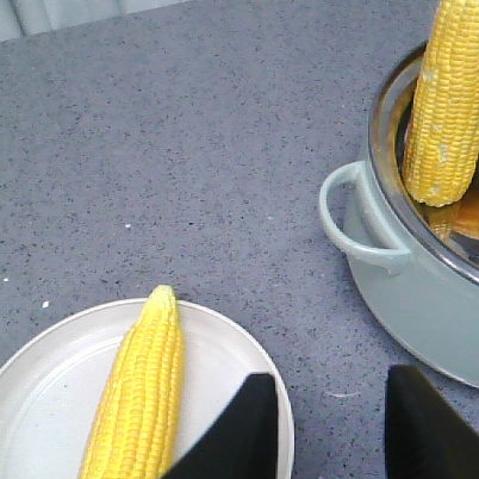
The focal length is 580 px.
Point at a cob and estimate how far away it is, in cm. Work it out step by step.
Position in the image: (130, 447)
Edges: (98, 409), (176, 431)
Span in pixels = sqrt((176 - 98)**2 + (431 - 409)**2) = 81 px
True span ~ 4.5 cm
Distance = focal length * true span / span in pixels = 580 * 4.5 / 81 = 32.2 cm
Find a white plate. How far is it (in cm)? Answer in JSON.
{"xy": [29, 423], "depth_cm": 37.1}
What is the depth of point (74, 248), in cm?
44.8
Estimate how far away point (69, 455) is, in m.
0.366
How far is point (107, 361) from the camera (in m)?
0.398
